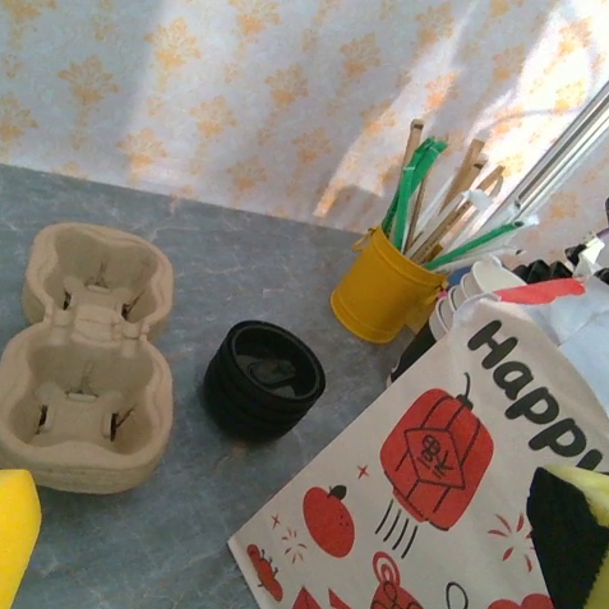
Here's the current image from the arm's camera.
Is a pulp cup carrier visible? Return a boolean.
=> true
